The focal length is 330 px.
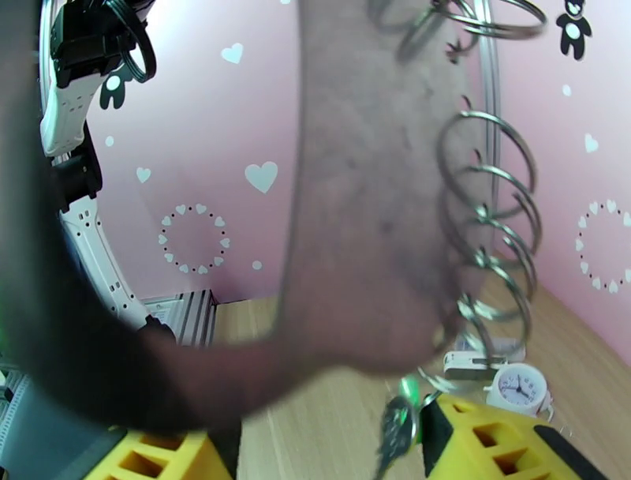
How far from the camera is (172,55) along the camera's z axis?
0.523 metres

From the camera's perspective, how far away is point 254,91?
1.961 ft

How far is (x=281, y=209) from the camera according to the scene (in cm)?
70.8

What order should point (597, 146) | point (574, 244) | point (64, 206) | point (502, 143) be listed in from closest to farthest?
point (64, 206), point (597, 146), point (574, 244), point (502, 143)

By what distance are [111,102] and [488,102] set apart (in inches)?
34.52

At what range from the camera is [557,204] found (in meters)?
0.561

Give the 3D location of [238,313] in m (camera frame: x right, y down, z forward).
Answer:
(-0.181, 0.133, 0.653)

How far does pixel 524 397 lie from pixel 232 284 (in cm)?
64.1

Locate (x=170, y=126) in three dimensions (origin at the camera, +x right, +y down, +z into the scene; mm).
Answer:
(-320, -248, 585)

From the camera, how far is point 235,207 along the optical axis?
682 mm

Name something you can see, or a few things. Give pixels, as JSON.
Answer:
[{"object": "green key", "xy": [401, 426]}]

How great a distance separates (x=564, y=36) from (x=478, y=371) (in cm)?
64.2

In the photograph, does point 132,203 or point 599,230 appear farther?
point 132,203

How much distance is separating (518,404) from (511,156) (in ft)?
1.924

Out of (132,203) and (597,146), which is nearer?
(597,146)

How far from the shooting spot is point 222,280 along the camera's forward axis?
741 mm

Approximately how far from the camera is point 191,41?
0.519 m

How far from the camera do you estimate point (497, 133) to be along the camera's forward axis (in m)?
0.713
